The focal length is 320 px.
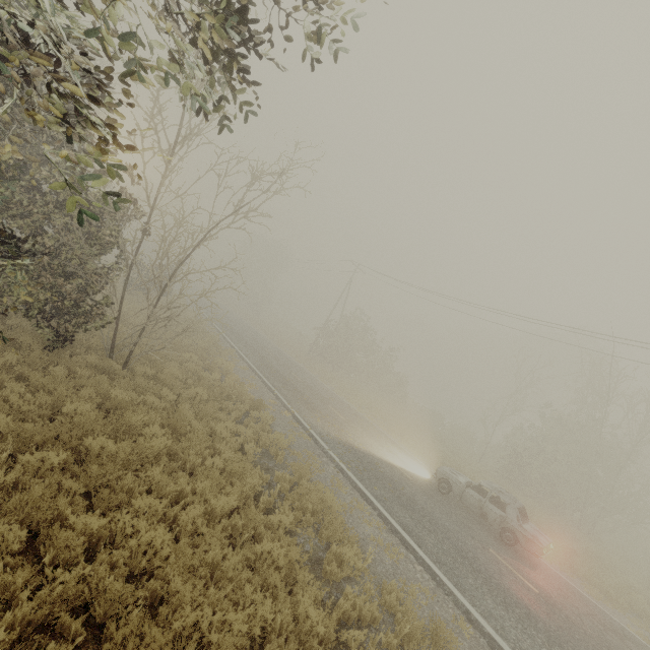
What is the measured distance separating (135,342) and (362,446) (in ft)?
32.7

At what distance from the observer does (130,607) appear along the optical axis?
3934 millimetres

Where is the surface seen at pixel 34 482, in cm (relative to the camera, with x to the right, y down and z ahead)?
(-462, 251, 516)

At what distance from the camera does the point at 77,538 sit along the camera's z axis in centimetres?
450

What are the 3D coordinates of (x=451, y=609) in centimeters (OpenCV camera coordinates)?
(279, 629, 717)

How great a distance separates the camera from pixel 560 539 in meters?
15.2

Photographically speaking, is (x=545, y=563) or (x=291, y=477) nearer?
(x=291, y=477)

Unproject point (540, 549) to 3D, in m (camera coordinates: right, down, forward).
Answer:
(7.19, 7.49, 10.82)

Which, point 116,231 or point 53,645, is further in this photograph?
point 116,231

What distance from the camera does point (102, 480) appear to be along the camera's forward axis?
6.16m

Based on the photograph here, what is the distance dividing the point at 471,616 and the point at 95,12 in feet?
36.6

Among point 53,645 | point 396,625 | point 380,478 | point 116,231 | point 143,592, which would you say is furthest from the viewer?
point 380,478

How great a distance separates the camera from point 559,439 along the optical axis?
23.4 meters

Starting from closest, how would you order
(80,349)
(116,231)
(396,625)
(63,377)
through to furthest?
1. (396,625)
2. (63,377)
3. (116,231)
4. (80,349)

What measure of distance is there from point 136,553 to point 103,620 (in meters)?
0.88

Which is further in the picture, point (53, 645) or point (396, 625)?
point (396, 625)

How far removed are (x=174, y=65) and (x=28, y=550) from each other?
20.4ft

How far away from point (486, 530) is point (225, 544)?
10.5 metres

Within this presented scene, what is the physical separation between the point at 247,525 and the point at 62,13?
7794 mm

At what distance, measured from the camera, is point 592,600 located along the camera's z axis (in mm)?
10883
